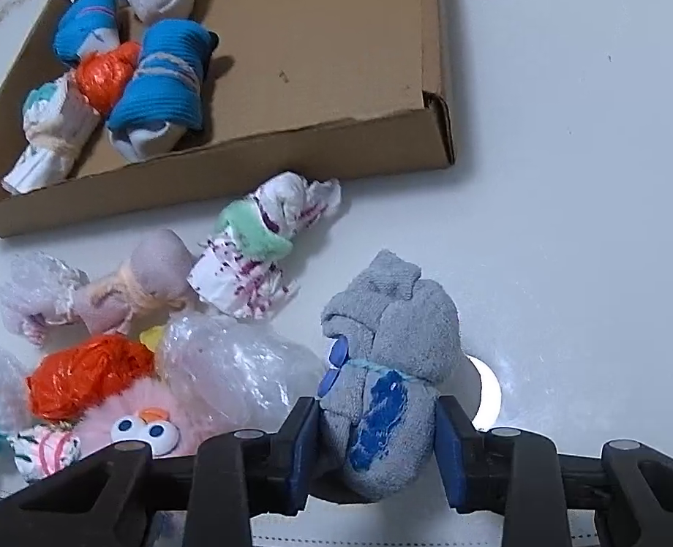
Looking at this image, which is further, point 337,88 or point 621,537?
point 337,88

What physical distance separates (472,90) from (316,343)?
130 millimetres

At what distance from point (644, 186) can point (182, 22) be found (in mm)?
243

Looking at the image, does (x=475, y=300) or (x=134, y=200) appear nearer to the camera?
(x=475, y=300)

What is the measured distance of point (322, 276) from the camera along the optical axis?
21.4 cm

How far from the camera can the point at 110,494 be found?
2.81 inches

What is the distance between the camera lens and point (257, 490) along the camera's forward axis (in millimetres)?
92

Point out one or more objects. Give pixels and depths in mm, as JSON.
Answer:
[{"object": "table", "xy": [600, 197], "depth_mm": 189}]

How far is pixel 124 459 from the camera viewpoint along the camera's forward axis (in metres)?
0.083

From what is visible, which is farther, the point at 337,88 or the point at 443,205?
the point at 337,88

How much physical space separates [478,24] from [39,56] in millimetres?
315

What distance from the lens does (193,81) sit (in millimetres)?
264

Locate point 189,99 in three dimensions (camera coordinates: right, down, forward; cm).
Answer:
(-7.5, -8.7, 25.8)

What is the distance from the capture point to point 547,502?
69 millimetres

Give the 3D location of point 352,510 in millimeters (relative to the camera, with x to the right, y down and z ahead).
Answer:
(5, 81, 175)

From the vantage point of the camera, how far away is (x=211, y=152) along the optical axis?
22.4 centimetres

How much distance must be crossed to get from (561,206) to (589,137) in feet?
0.117

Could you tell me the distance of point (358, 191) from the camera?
22.7 cm
